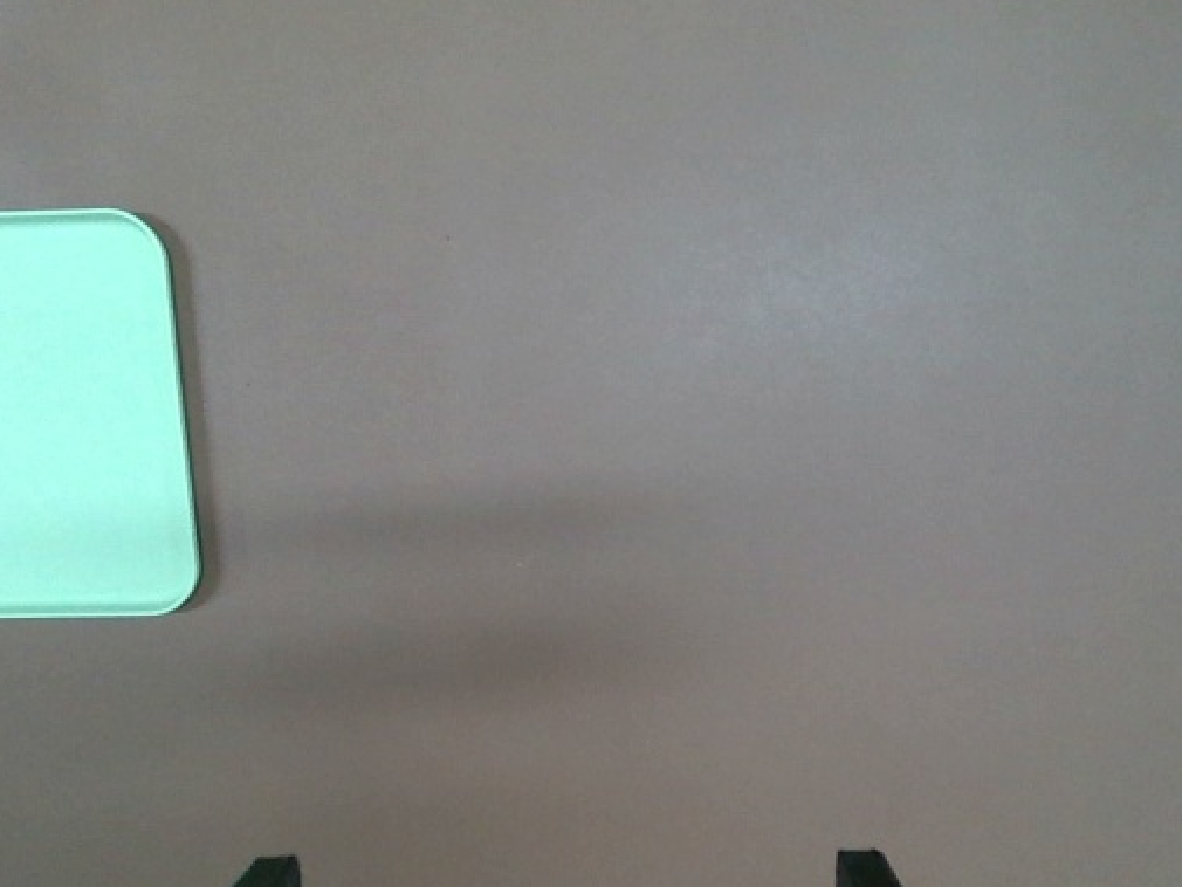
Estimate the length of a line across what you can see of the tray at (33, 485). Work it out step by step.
Physical size ≈ 26.9 cm
Edges: (29, 212), (38, 617)
Size in the image = √((38 − 29)² + (617 − 212)²) = 405 px
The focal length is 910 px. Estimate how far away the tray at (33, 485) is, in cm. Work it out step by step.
Depth = focal length × physical size ÷ size in the image = 910 × 26.9 ÷ 405 = 60.4 cm
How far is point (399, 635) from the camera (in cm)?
61.9
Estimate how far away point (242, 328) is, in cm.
58.7
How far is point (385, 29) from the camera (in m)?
0.55
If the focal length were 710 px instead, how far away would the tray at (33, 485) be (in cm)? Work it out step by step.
Depth = focal length × physical size ÷ size in the image = 710 × 26.9 ÷ 405 = 47.2 cm
